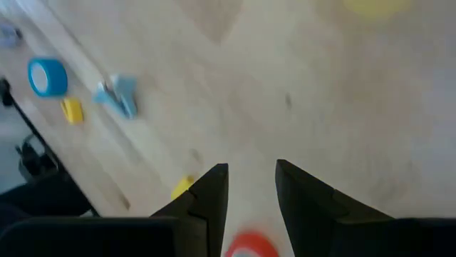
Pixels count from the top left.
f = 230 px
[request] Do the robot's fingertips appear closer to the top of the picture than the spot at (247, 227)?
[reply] yes
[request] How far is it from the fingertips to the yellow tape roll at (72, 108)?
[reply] roughly 36.3 cm
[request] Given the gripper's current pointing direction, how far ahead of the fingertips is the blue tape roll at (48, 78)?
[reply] roughly 26.3 cm
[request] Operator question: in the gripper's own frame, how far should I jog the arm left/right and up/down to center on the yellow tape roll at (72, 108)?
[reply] left 25.9 cm, down 3.9 cm
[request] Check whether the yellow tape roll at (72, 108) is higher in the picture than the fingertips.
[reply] yes
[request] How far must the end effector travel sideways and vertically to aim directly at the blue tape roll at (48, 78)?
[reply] left 29.3 cm, up 0.5 cm
